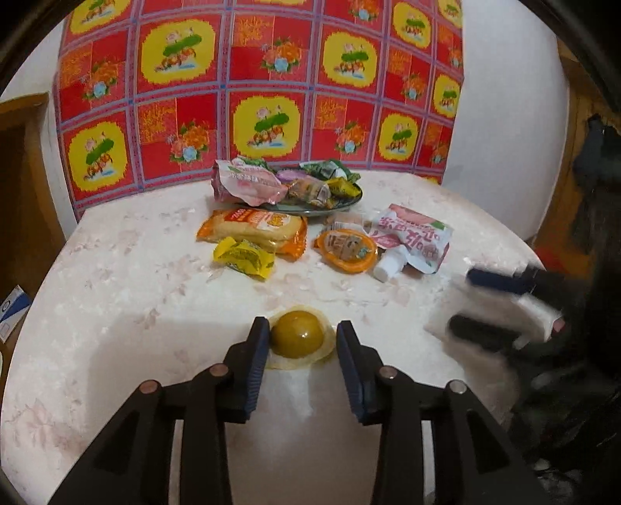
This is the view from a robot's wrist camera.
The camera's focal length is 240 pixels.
Question: How far is the spot at (240, 222) from me, looking through this camera (inches)? Return JSON.
Answer: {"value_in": 7.4}

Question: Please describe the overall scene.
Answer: A pale table with a faint floral pattern holds a plate of wrapped items, with several more packages placed in front of it. A round, greenish-yellow object sits between two black gripper jaws in the foreground. Another dark gripper appears on the right, and a bright red patterned covering hangs in the background.

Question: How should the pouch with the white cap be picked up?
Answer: Gently, without squeezing the soft pouch.

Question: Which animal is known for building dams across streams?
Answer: The beaver.

Question: Depth-wise, how much farther is the plate at (349, 202) than the table at (116, 295) (inches)? Return JSON.
Answer: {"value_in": 4.8}

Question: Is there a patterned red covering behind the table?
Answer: Yes, a red covering with a repeating pattern is visible behind the table.

